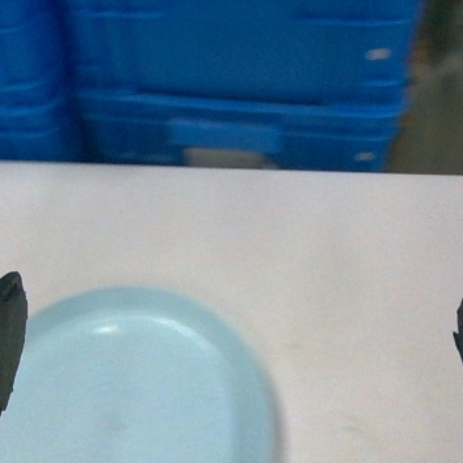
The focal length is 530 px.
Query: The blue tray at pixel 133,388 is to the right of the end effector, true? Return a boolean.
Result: false
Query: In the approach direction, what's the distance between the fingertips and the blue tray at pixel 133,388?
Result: approximately 0.137 m
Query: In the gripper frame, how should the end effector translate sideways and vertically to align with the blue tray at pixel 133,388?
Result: 0.048 m left, 0.204 m down
